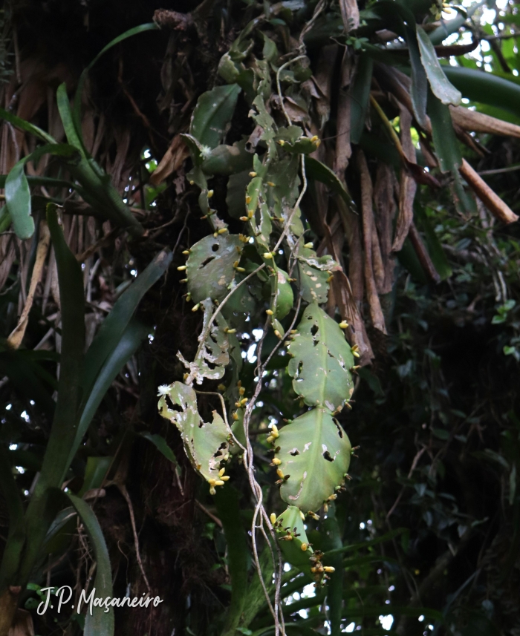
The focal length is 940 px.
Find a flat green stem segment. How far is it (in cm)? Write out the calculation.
Position in the image: (321, 361)
Edge pixels: (311, 303), (330, 410)
Size in pixels = sqrt((330 - 311)^2 + (410 - 303)^2) = 109 px
Physical size ≈ 11.0 cm
Depth = focal length * physical size / size in pixels = 940 * 11.0 / 109 = 94.9 cm
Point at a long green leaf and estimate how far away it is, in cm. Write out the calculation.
Position in the image: (65, 391)
Edge pixels: (27, 575), (53, 207)
Size in pixels = sqrt((53 - 27)^2 + (575 - 207)^2) = 369 px
Physical size ≈ 43.1 cm
Depth = focal length * physical size / size in pixels = 940 * 43.1 / 369 = 109.8 cm
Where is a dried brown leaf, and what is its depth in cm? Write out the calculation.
Position in the image: (368, 244)
Edge pixels: (362, 151), (377, 329)
Size in pixels = sqrt((377 - 362)^2 + (329 - 151)^2) = 179 px
Physical size ≈ 23.9 cm
Depth = focal length * physical size / size in pixels = 940 * 23.9 / 179 = 125.5 cm
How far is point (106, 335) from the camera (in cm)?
114.0
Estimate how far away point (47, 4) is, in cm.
135.1
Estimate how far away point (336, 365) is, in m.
0.949
